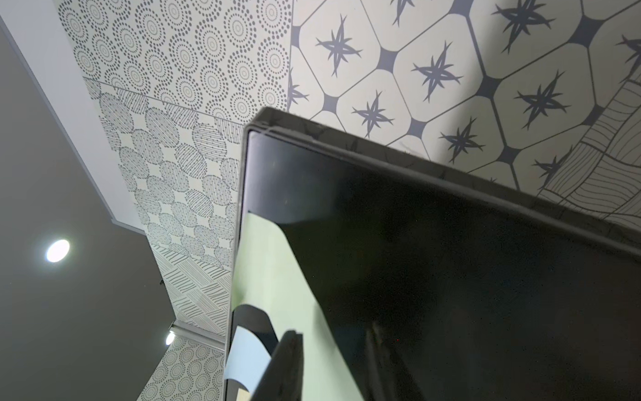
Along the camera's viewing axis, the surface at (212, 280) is 83.2 cm out.
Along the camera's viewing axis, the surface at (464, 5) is 27.3 cm out.
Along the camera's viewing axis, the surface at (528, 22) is 26.7 cm out.
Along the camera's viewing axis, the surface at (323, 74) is 36.1 cm out.
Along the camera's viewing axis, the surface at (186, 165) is 55.1 cm out.
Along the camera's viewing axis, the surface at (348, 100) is 37.5 cm out.
